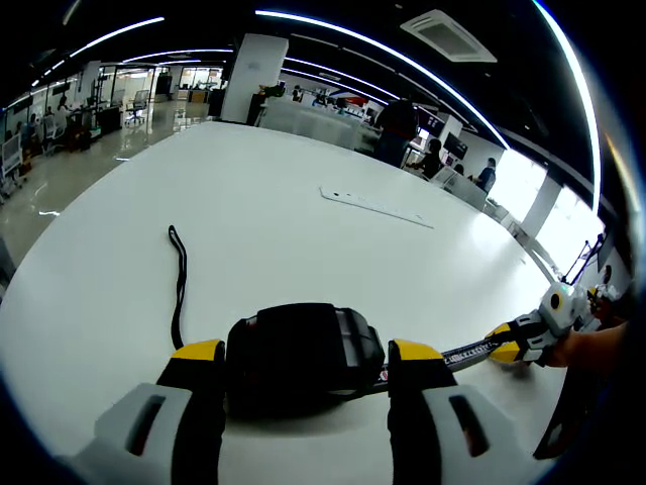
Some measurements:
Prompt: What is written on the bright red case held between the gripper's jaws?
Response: The case is black, not red.

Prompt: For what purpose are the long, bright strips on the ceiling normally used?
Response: Lighting the room.

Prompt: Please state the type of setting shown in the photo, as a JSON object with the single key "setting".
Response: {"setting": "office"}

Prompt: what is distance of the broad white table at pixel (293, 217) to the camera
Report lengths in cm. Just the number.
Response: 30.3

